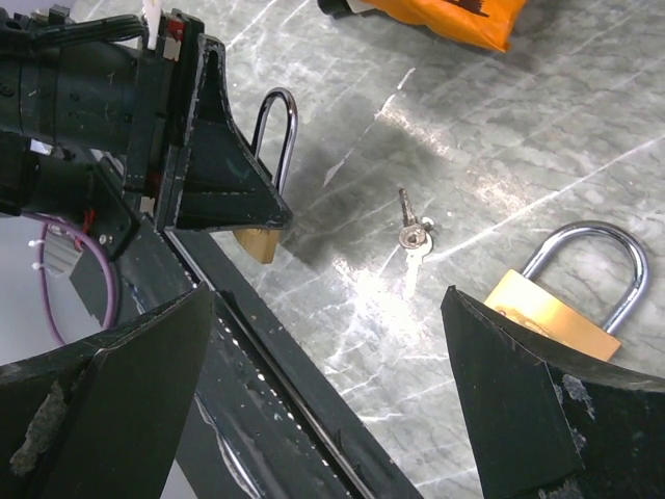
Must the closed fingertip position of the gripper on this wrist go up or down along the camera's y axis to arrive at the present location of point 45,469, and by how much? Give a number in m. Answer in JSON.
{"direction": "down", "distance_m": 0.019}

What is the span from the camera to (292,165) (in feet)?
1.111

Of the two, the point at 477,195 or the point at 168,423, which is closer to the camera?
the point at 168,423

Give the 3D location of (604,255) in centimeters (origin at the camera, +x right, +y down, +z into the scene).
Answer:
(14.9, 0.4, 22.8)

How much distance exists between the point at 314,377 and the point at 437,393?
0.094 metres

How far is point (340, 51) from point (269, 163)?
109 mm

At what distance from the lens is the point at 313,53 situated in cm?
34.5

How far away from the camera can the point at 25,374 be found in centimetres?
7.1

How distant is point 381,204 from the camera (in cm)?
29.6

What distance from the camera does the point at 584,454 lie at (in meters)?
0.063

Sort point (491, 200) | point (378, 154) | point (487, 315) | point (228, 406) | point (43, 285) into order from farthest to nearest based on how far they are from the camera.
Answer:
point (43, 285), point (228, 406), point (378, 154), point (491, 200), point (487, 315)

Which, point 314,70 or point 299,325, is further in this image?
point 314,70

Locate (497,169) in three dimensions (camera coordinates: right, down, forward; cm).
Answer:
(10.1, -5.0, 26.1)

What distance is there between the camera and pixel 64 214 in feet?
1.424

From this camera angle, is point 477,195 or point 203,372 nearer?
point 477,195

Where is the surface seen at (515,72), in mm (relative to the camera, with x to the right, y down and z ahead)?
(115, -114, 264)

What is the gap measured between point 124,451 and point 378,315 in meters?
0.209

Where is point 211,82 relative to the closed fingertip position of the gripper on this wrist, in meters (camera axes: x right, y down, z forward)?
(-0.056, -0.097, 0.045)

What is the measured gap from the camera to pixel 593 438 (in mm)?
60

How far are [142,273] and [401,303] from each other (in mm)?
269

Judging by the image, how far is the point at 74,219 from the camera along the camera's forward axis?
1.456 ft

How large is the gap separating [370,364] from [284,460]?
0.331 ft

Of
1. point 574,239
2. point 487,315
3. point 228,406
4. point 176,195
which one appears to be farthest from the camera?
point 228,406

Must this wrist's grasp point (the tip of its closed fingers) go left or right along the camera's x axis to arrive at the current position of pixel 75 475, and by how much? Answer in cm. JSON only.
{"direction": "left", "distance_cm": 4.4}

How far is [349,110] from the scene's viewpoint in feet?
1.051

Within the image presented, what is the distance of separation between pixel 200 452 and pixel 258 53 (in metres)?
0.353

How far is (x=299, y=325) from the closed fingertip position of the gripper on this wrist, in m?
0.172
